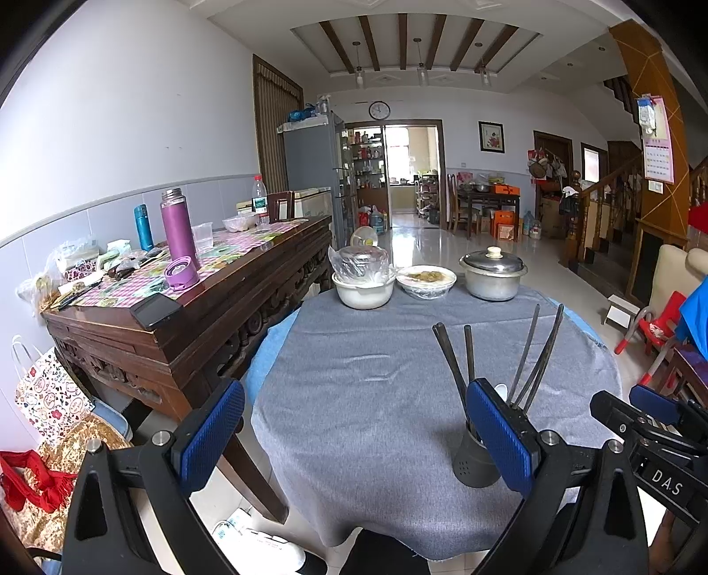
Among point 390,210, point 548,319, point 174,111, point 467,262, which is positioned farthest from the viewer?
point 390,210

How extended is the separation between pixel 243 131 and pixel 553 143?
17.064ft

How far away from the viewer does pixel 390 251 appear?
3.430 meters

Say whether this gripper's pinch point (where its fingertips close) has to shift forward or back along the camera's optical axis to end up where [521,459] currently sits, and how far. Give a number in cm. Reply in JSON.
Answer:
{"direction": "back", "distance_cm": 6.8}

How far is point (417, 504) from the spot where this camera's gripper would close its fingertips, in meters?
0.266

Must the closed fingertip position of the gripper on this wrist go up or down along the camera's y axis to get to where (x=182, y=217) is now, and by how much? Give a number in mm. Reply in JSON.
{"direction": "up", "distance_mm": 221}

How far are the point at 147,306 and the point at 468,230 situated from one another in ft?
14.537

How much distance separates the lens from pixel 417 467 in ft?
1.037

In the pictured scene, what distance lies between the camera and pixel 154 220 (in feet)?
3.927

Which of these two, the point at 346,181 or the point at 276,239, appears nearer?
the point at 276,239

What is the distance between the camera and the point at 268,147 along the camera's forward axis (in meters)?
2.510

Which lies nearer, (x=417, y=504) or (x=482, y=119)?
(x=417, y=504)

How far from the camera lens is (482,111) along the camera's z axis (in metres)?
3.491

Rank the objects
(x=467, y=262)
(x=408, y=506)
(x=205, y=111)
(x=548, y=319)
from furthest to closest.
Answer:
(x=205, y=111) → (x=467, y=262) → (x=548, y=319) → (x=408, y=506)

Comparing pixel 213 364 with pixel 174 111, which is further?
pixel 174 111

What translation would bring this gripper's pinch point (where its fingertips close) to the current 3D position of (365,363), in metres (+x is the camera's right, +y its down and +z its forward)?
(0.025, 0.085, 0.406)

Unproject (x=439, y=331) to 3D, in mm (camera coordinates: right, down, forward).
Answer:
(75, 25, 228)

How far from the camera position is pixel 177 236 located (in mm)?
487

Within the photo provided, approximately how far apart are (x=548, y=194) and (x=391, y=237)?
10.730 feet

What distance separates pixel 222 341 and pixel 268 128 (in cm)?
289.5

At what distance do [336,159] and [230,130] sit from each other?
132.9cm

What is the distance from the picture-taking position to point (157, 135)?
1.074 metres

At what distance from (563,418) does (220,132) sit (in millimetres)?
2532

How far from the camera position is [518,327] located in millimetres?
591

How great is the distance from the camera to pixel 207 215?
1701 millimetres

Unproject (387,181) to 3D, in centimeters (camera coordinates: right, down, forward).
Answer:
(60.8, -218.3, 449.0)

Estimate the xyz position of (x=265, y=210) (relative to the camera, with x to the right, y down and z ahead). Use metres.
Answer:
(-0.382, -0.405, 1.093)
